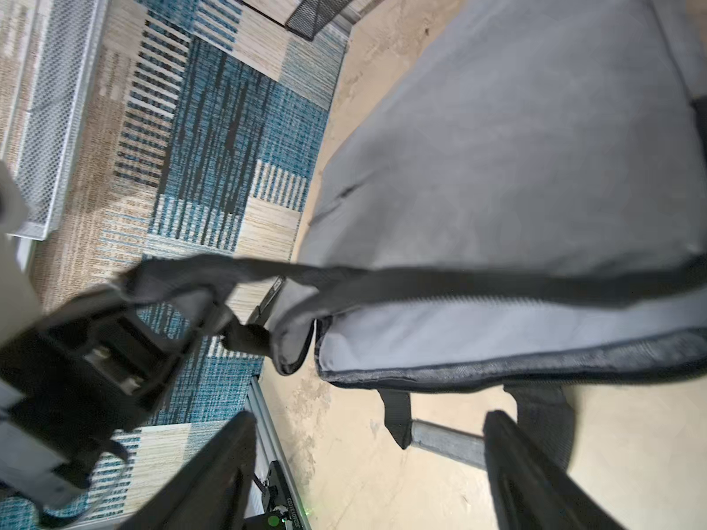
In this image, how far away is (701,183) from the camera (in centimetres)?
12.1

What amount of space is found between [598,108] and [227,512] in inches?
8.87

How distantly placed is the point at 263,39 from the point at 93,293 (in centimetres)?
57.5

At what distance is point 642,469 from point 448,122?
0.237 m

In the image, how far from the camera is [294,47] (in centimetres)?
59.1

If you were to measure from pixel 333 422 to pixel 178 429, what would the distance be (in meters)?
0.447

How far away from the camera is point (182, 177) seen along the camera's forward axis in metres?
0.555

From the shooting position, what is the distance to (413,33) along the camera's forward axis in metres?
0.405

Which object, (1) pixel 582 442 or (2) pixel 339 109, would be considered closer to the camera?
(1) pixel 582 442

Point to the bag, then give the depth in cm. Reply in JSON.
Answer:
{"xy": [523, 160], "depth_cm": 17.4}

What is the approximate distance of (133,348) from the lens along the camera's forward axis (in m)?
0.170

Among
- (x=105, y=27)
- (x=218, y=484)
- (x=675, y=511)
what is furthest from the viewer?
(x=105, y=27)

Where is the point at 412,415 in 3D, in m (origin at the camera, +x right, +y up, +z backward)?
(0.055, -0.130, -0.274)

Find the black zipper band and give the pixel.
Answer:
(455,279)

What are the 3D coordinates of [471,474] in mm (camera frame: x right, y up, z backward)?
(90, -147, -221)

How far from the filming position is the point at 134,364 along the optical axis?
17.0cm

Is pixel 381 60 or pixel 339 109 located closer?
pixel 381 60

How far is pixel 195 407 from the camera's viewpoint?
0.660 meters

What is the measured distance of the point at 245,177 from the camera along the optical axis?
1.974ft
